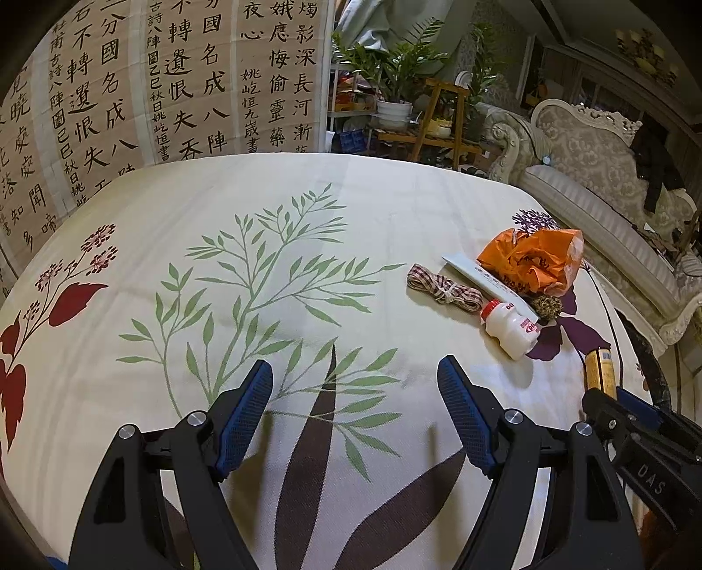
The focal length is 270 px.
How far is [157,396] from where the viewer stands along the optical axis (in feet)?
0.368

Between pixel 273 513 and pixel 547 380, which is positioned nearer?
pixel 273 513

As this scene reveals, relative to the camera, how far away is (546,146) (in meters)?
1.307

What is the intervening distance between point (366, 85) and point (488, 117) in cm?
74.3

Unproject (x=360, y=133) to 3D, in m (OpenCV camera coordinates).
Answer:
(0.032, -0.835, 1.217)

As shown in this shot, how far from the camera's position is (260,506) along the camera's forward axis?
3.42 inches

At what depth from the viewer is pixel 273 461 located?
10.3 centimetres

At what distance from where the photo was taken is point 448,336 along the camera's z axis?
16.0 cm

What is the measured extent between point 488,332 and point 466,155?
278.1 centimetres

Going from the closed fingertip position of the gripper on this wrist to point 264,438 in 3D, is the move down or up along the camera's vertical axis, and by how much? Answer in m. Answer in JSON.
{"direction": "down", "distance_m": 0.034}

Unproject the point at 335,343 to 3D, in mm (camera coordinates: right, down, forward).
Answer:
(-10, 28, 151)

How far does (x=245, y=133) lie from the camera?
2.324 ft

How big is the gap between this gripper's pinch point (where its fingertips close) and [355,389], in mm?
14

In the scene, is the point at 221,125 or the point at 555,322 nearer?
the point at 555,322

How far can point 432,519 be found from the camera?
0.088 metres

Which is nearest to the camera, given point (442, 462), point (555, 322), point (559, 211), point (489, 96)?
point (442, 462)

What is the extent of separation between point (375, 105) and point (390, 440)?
123.4cm

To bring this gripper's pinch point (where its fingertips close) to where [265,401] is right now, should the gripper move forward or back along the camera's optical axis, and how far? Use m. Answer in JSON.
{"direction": "back", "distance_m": 0.025}

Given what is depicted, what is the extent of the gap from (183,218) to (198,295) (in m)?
0.121

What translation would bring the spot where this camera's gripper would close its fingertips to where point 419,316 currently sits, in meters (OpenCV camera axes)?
(0.042, -0.020, 0.039)

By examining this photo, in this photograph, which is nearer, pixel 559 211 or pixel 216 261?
pixel 216 261

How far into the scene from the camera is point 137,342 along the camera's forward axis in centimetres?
13.1

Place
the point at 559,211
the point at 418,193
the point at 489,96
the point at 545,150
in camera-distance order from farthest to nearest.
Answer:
the point at 489,96, the point at 545,150, the point at 559,211, the point at 418,193

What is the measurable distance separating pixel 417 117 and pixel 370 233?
109.4 centimetres

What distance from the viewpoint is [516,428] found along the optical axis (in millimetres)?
65

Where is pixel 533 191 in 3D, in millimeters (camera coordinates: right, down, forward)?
(991, -568, 1167)

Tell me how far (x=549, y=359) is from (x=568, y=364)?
0.021 m
